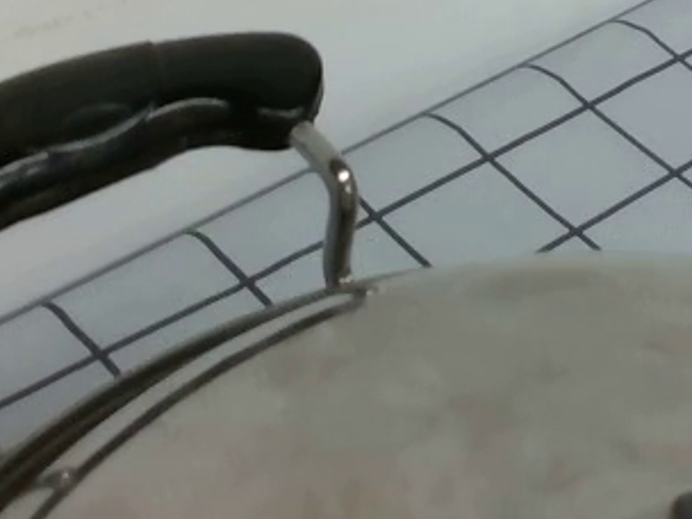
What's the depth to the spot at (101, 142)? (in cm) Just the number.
22.2
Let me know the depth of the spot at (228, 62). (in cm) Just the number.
23.4
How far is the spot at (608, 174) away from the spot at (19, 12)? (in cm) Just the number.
20.3
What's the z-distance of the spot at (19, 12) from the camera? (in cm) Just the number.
34.9
